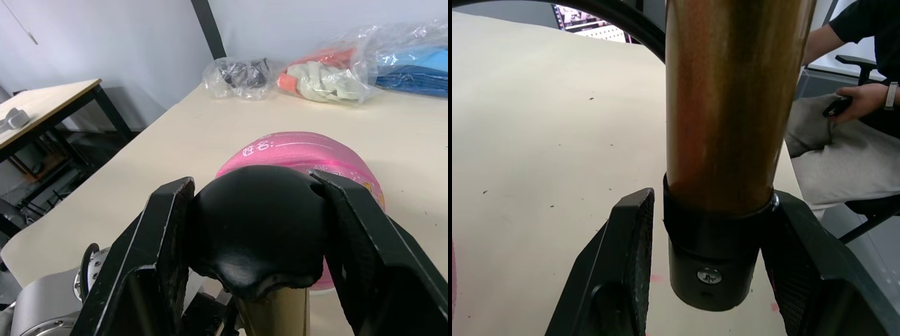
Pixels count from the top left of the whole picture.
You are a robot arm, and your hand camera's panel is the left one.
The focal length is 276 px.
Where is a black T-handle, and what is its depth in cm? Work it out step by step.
Pixel: (255, 224)
Opposite edges: (187, 225), (327, 240)
Size in the image = √((327 − 187)² + (240 − 225)²) = 141 px
Real size ≈ 3.9 cm
Depth = focal length × real size / size in the image = 276 × 3.9 / 141 = 7.6 cm
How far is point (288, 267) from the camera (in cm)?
6.4
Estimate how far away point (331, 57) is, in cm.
59.0
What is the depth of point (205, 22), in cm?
96.7
